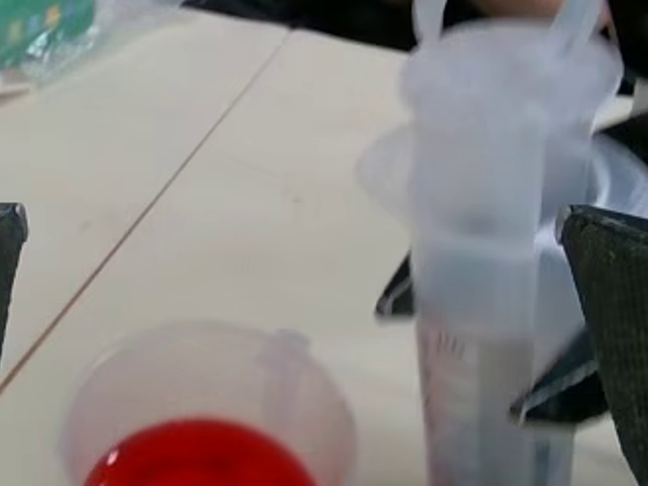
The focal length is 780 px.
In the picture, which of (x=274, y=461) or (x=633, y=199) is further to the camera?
(x=274, y=461)

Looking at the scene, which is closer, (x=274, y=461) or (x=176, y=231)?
(x=274, y=461)

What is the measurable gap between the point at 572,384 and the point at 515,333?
0.055 feet

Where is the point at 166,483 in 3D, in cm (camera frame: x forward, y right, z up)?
(27.9, -5.6, -8.6)

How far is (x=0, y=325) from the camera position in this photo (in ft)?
0.29

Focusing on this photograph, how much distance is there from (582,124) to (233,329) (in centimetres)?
15.7

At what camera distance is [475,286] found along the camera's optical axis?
0.16 metres

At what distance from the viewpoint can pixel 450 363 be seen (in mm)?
176

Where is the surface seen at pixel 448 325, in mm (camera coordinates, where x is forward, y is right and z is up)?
(169, 26, -17)

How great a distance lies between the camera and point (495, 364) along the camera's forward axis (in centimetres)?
16.9

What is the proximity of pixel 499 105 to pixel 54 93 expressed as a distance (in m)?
0.51

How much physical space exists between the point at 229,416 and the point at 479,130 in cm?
18.1

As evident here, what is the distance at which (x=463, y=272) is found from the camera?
0.16 meters

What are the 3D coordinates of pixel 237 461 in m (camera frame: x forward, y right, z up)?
(0.286, -0.032, -0.079)

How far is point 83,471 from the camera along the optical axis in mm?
260

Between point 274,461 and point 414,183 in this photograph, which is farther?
point 274,461

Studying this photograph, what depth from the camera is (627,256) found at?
0.09 metres

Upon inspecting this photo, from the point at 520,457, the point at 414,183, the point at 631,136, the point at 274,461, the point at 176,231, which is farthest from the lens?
the point at 176,231

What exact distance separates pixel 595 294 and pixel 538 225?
0.05 metres

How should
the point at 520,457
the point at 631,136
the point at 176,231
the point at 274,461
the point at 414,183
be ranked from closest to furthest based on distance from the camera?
the point at 414,183, the point at 520,457, the point at 631,136, the point at 274,461, the point at 176,231

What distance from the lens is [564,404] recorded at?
168mm

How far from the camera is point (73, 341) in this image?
0.39 m
